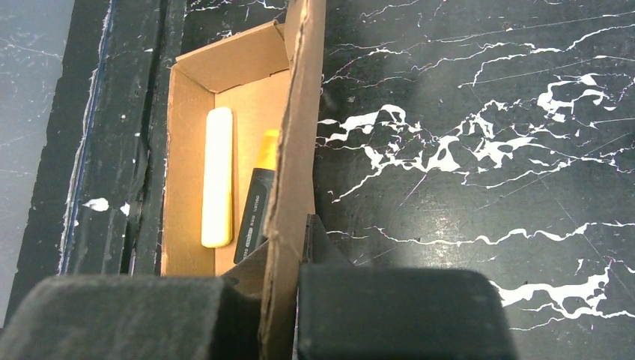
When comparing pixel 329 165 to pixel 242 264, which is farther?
pixel 329 165

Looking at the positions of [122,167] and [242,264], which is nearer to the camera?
[242,264]

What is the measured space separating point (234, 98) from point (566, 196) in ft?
0.859

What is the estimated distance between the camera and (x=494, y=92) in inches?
9.46

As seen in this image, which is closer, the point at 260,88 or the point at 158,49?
the point at 260,88

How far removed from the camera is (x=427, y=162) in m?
0.241

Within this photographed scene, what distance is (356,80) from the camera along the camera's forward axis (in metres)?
0.271

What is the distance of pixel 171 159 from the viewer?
9.32 inches

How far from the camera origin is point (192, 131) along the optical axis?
26.0 centimetres

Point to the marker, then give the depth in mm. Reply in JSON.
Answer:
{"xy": [254, 209], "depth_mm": 238}

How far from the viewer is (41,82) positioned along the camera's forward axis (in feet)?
1.204

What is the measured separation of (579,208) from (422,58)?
0.154m

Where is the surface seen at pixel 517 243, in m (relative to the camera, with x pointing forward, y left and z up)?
(0.214, -0.133, -0.040)

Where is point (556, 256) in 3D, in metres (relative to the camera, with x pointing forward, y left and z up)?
(0.207, -0.154, -0.047)

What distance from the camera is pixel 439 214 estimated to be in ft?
0.755

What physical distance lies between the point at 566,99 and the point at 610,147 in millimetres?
42

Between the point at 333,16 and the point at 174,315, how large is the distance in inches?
12.17

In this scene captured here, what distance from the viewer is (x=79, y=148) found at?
329 mm
